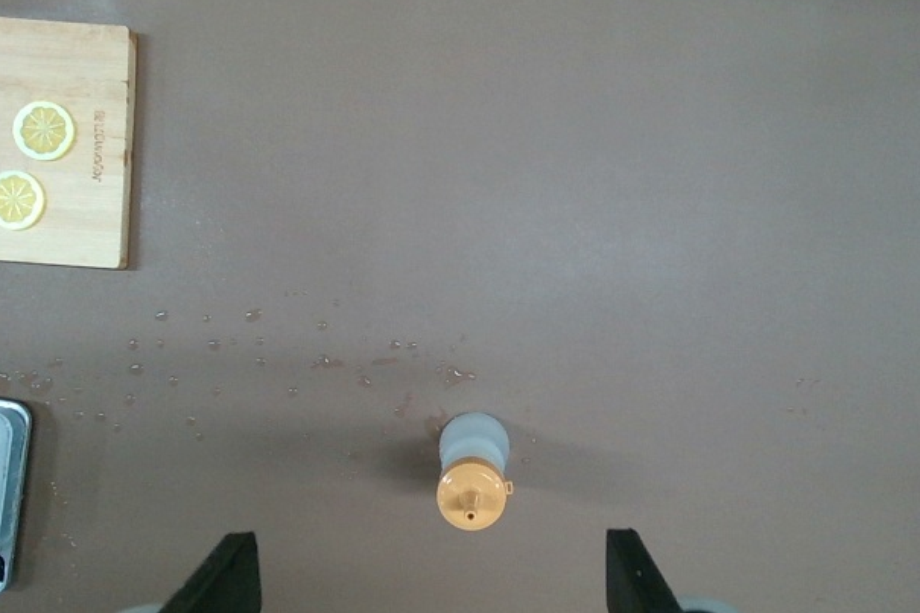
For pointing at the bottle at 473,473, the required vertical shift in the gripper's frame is down.
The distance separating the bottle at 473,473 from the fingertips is 28.9 cm.
